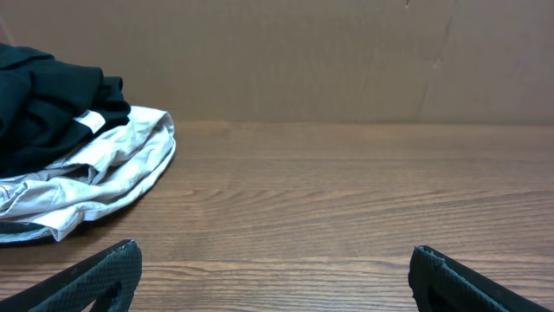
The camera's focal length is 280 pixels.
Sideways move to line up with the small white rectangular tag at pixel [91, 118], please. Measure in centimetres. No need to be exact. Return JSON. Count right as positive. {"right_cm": -22}
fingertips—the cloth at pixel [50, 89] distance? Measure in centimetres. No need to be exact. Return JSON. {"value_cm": 33}
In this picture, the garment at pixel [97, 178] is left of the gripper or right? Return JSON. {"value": "left"}
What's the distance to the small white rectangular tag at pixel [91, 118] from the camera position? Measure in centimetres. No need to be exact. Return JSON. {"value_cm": 33}
